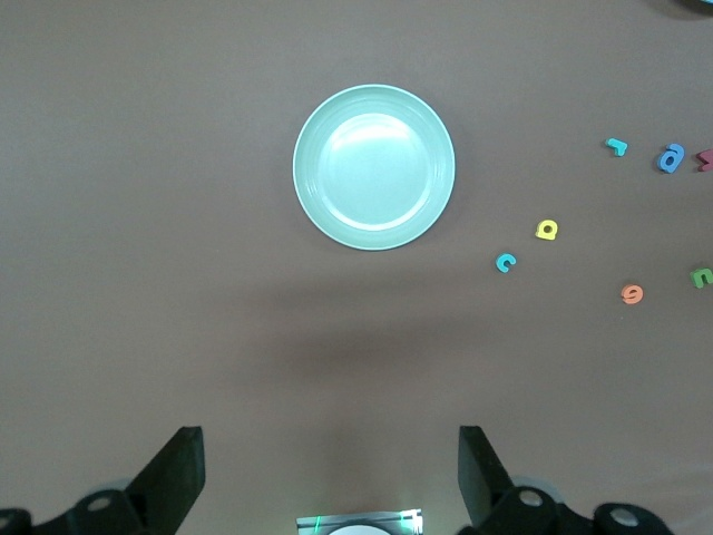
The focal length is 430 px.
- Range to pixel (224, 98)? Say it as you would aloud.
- Fifty-three centimetres.
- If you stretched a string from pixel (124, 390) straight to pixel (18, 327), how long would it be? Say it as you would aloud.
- Seventeen centimetres.
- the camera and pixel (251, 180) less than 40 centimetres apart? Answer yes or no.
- No.
